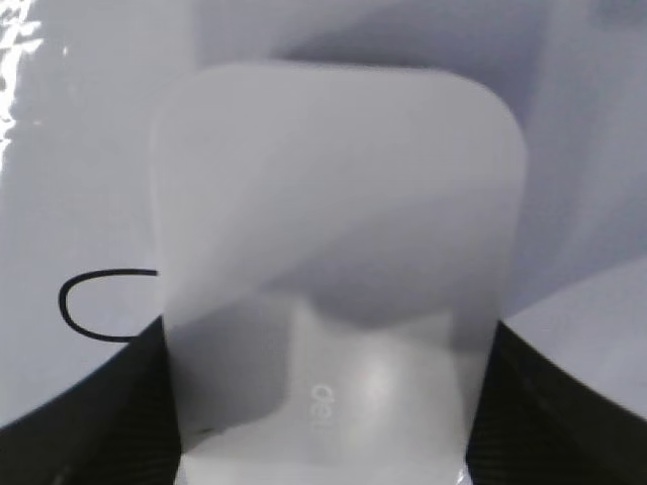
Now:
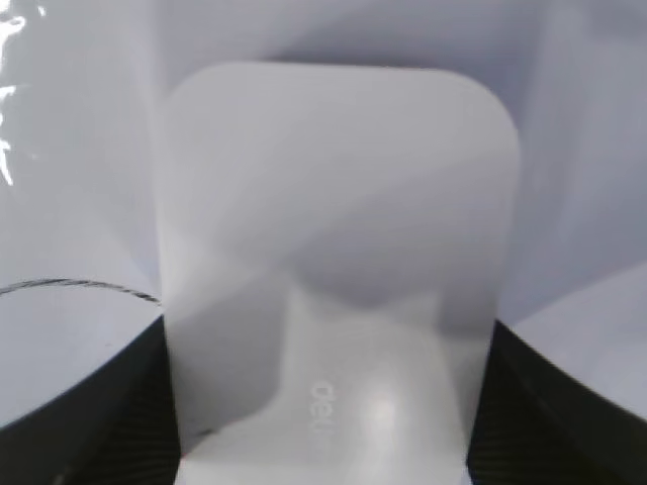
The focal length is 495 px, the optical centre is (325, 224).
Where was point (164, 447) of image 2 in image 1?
on the gripper
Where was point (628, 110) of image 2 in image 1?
out of view
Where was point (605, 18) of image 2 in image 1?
out of view
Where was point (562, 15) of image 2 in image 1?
out of view
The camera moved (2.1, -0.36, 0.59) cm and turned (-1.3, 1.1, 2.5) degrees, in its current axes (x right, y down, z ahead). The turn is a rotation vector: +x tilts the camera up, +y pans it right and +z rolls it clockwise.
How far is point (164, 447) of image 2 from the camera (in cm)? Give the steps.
In image 1: it moves with the camera, so can't triangulate
Depth by eye ≈ 9.2 cm
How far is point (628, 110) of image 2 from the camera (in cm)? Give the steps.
In image 1: out of view, so can't triangulate
Depth by eye ≈ 10.4 cm
